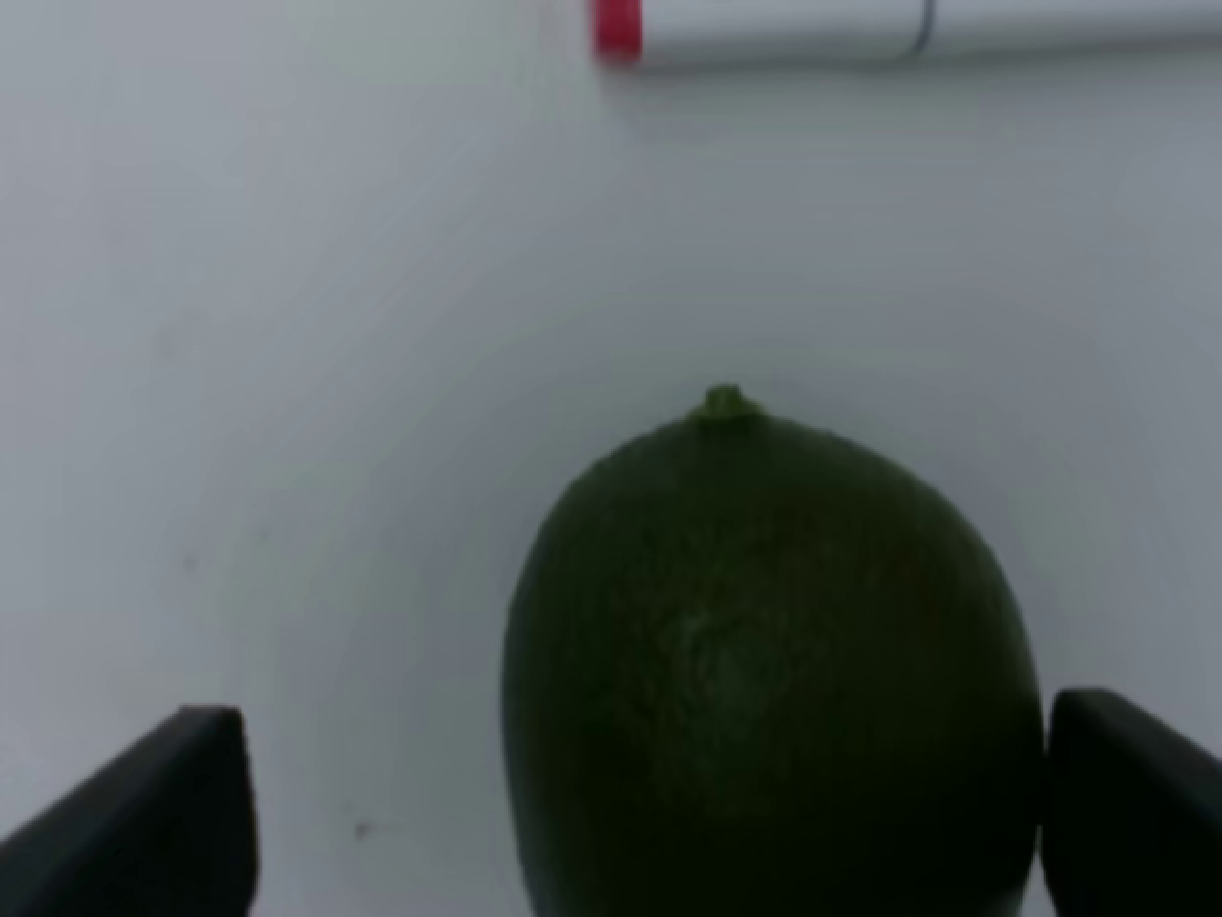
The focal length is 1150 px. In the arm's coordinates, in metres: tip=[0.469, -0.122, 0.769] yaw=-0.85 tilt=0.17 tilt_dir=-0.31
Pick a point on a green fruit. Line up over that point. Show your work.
Green fruit: pixel (770, 705)
Where the gripper would land: (655, 763)
Gap right in the picture ≈ 0.005 m
Gap up in the picture ≈ 0.018 m
Picture right, in the arm's axes = (cos(yaw), sin(yaw)) = (cos(-0.85), sin(-0.85)) = (0.660, -0.751)
Picture up, in the arm's axes = (-sin(yaw), cos(yaw)) = (0.751, 0.660)
Move = gap right × picture right + gap up × picture up = 0.005 × (0.660, -0.751) + 0.018 × (0.751, 0.660) = (0.017, 0.008) m
Target = tip + move = (0.469, -0.122) + (0.017, 0.008) = (0.486, -0.114) m
Distance to move = √(0.017² + 0.008²) = 0.019 m
Lined up already (within 0.02 m)? 0.019 < 0.02, so yes
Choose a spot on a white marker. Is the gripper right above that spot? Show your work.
White marker: pixel (646, 33)
Where the gripper would land: (655, 763)
Gap right in the picture ≈ 0.005 m
Gap up in the picture ≈ 0.073 m
Picture right, in the arm's axes = (cos(yaw), sin(yaw)) = (cos(-0.85), sin(-0.85)) = (0.660, -0.751)
Picture up, in the arm's axes = (-sin(yaw), cos(yaw)) = (0.751, 0.660)
Move = gap right × picture right + gap up × picture up = 0.005 × (0.660, -0.751) + 0.073 × (0.751, 0.660) = (0.058, 0.044) m
Target = tip + move = (0.469, -0.122) + (0.058, 0.044) = (0.527, -0.078) m
Distance to move = √(0.058² + 0.044²) = 0.073 m
Lined up (within 0.02 m)? 0.073 ≥ 0.02, so no
